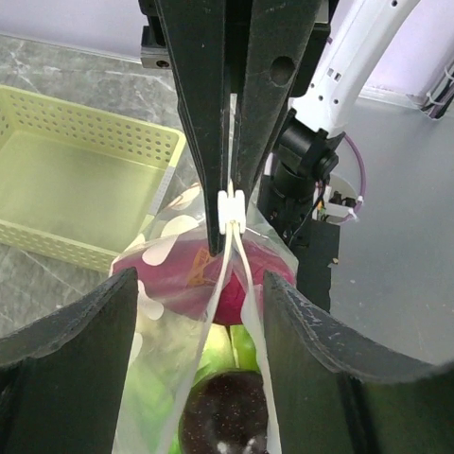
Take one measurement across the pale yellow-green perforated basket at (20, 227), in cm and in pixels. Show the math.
True span ≈ 21.9 cm
Opposite edges: (20, 248), (63, 100)
Apparent span = √((63 − 20)² + (248 − 100)²) = 154 px
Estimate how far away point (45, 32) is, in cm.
80.7
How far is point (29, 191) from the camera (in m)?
0.59
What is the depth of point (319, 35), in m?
0.15
